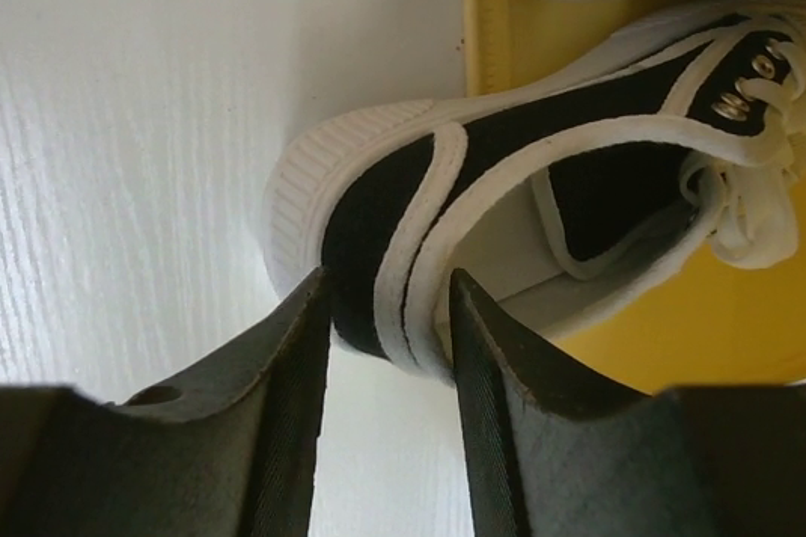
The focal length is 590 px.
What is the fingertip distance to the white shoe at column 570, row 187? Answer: 99 millimeters
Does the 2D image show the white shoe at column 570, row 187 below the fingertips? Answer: no
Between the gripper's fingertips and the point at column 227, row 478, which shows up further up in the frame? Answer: the gripper's fingertips
